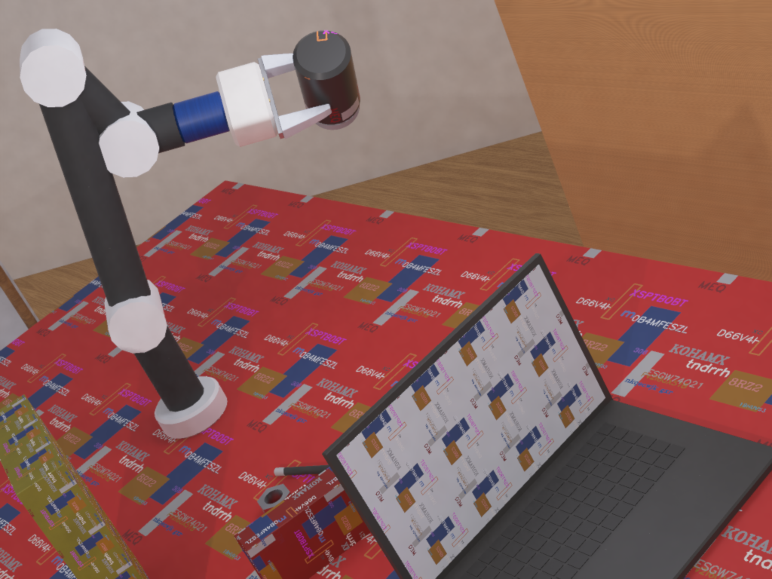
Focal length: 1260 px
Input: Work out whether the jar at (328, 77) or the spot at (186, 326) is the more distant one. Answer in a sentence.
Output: From the camera's viewpoint, the farther of the jar at (328, 77) and the spot at (186, 326) is the spot at (186, 326).
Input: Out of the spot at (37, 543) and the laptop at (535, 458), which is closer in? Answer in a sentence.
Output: Comparing how far the spot at (37, 543) and the laptop at (535, 458) are from the camera, the nearer is the laptop at (535, 458).
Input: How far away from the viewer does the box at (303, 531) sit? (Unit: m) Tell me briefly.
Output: The box at (303, 531) is at a depth of 1.40 meters.
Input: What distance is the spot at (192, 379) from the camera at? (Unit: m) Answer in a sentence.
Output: The distance from the camera to the spot at (192, 379) is 1.76 meters.
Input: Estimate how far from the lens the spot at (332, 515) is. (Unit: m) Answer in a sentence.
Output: The estimated depth of the spot at (332, 515) from the camera is 1.42 meters.
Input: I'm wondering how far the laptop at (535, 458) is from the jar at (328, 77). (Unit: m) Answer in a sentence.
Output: The real-world distance between the jar at (328, 77) and the laptop at (535, 458) is approximately 0.54 meters.
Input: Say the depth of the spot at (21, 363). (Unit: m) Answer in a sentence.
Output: The spot at (21, 363) lies at roughly 2.16 meters from the camera.
